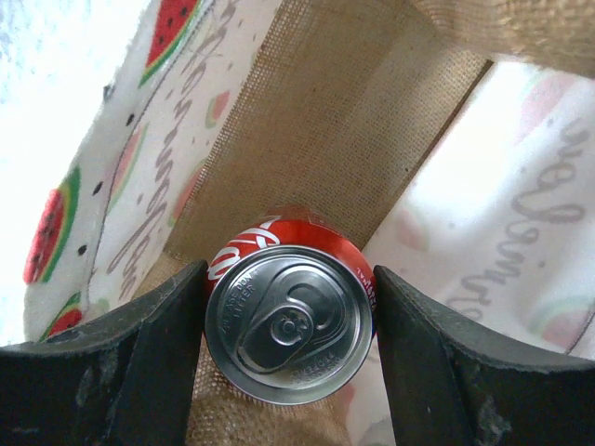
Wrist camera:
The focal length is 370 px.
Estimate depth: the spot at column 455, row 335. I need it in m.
The spot at column 455, row 335 sits about 0.078 m away.
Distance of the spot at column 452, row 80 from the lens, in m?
It's about 0.203 m away.
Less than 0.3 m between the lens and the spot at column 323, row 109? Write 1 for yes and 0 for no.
1
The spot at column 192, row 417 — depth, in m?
It's 0.117 m away.
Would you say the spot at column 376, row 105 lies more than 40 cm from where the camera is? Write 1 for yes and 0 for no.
0
